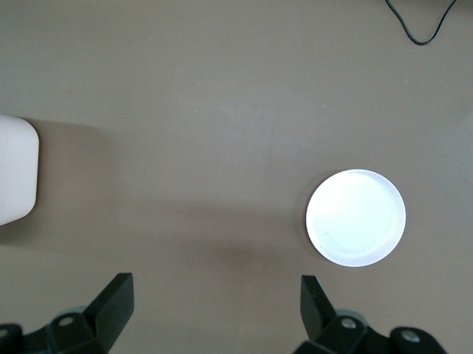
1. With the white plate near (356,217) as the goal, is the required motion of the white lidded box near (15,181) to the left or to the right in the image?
right
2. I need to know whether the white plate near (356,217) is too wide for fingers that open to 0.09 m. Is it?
yes
